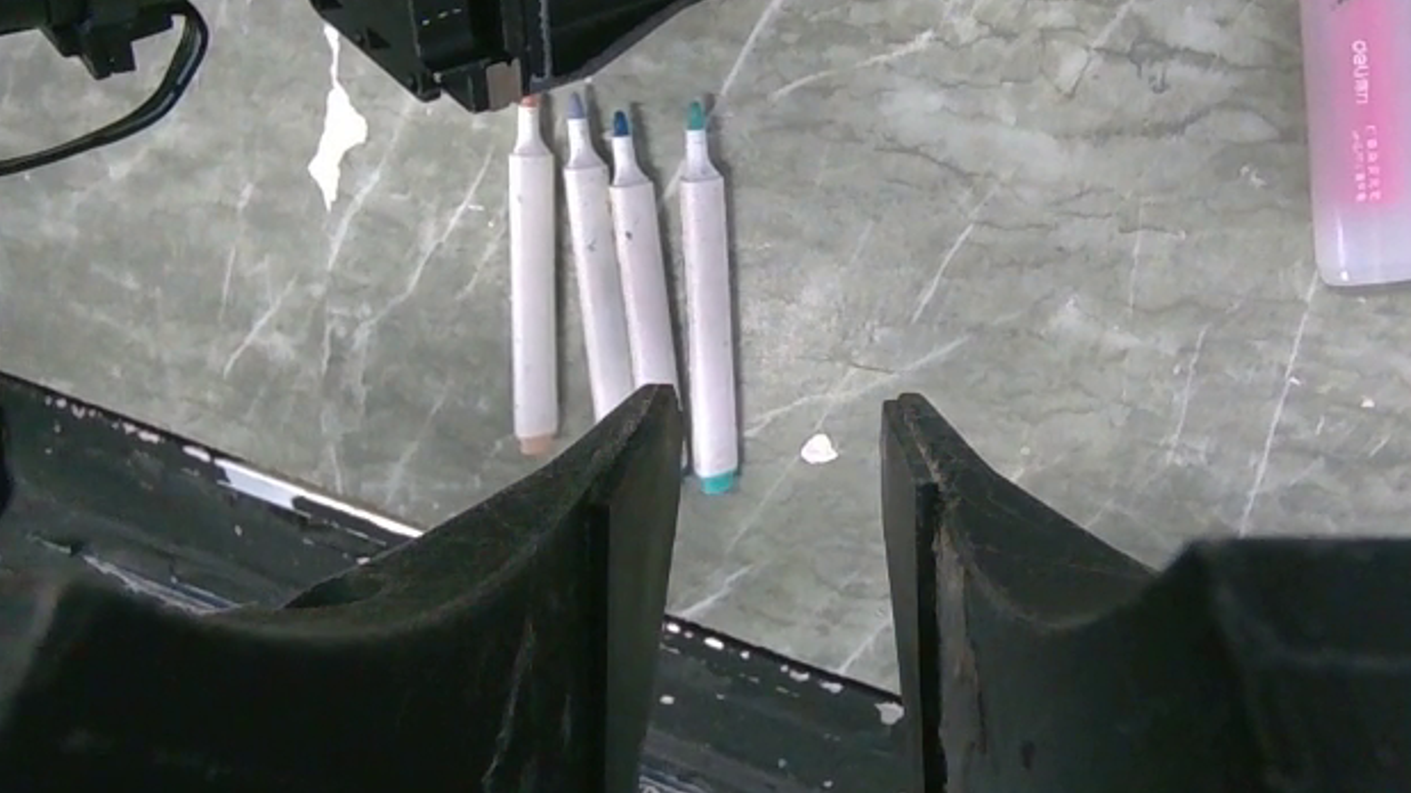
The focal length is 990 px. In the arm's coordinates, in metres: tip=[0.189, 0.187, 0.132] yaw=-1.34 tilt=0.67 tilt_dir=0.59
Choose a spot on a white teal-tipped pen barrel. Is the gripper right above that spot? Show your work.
White teal-tipped pen barrel: pixel (704, 190)
Spot straight below the gripper: (927, 250)
Error right in the image ≈ -0.060 m
Error up in the image ≈ 0.015 m
Image right, in the arm's axes = (cos(yaw), sin(yaw)) = (cos(-1.34), sin(-1.34)) = (0.229, -0.973)
Image up, in the arm's axes = (-sin(yaw), cos(yaw)) = (0.973, 0.229)
Move = error right · image right + error up · image up = -0.060 · (0.229, -0.973) + 0.015 · (0.973, 0.229) = (0.001, 0.062) m
New position = tip + move = (0.189, 0.187) + (0.001, 0.062) = (0.190, 0.249) m
Distance to move = √(0.001² + 0.062²) = 0.062 m
Lined up (within 0.02 m)? 0.062 ≥ 0.02, so no
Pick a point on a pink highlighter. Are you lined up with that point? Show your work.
Pink highlighter: pixel (1361, 129)
Spot straight below the gripper: (927, 250)
Error right in the image ≈ 0.099 m
Error up in the image ≈ 0.036 m
Image right, in the arm's axes = (cos(yaw), sin(yaw)) = (cos(-1.34), sin(-1.34)) = (0.229, -0.973)
Image up, in the arm's axes = (-sin(yaw), cos(yaw)) = (0.973, 0.229)
Move = error right · image right + error up · image up = 0.099 · (0.229, -0.973) + 0.036 · (0.973, 0.229) = (0.058, -0.088) m
New position = tip + move = (0.189, 0.187) + (0.058, -0.088) = (0.247, 0.099) m
Distance to move = √(0.058² + (-0.088)²) = 0.105 m
Lined up (within 0.02 m)? 0.105 ≥ 0.02, so no
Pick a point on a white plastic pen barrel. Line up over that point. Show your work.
White plastic pen barrel: pixel (590, 209)
Spot straight below the gripper: (927, 250)
Error right in the image ≈ -0.094 m
Error up in the image ≈ 0.009 m
Image right, in the arm's axes = (cos(yaw), sin(yaw)) = (cos(-1.34), sin(-1.34)) = (0.229, -0.973)
Image up, in the arm's axes = (-sin(yaw), cos(yaw)) = (0.973, 0.229)
Move = error right · image right + error up · image up = -0.094 · (0.229, -0.973) + 0.009 · (0.973, 0.229) = (-0.013, 0.094) m
New position = tip + move = (0.189, 0.187) + (-0.013, 0.094) = (0.176, 0.281) m
Distance to move = √((-0.013)² + 0.094²) = 0.095 m
Lined up before the move (within 0.02 m)? 0.095 ≥ 0.02, so no
